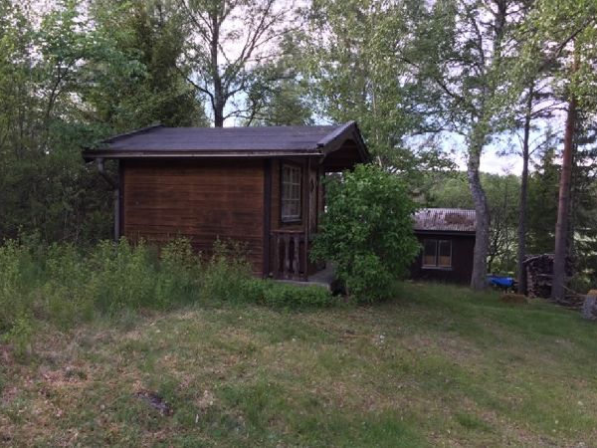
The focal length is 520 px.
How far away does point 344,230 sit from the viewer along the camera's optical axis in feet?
29.6

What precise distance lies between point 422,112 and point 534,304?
6.65 metres

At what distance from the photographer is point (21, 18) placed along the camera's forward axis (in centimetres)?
950

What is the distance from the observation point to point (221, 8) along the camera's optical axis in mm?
22010

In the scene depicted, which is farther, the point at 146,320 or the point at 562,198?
the point at 562,198

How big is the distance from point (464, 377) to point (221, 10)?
65.1 feet

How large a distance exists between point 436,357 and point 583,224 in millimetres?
18886

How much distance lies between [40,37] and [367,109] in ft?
31.0

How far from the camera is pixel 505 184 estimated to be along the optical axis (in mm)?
25585

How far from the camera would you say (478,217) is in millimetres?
18691

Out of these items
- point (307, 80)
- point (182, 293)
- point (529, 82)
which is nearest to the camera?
point (182, 293)

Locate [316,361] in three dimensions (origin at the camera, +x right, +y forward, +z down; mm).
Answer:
(206, 5879, 1552)

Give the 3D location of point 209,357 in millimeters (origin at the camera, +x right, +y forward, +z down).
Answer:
(-928, 5418, 1394)

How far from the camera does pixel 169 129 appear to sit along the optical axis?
11842 millimetres

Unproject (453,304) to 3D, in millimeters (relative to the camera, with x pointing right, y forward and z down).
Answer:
(3387, 11490, 1755)

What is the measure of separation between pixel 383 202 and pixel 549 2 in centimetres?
437

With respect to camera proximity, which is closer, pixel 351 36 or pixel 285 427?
pixel 285 427

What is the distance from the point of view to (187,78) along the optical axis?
2130 cm

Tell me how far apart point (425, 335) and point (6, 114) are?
7672 millimetres

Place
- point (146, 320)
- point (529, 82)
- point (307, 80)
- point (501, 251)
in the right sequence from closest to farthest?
point (146, 320) < point (529, 82) < point (307, 80) < point (501, 251)

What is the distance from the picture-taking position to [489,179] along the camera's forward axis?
27.3 meters

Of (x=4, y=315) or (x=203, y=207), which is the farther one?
(x=203, y=207)

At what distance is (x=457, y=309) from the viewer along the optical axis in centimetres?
1088
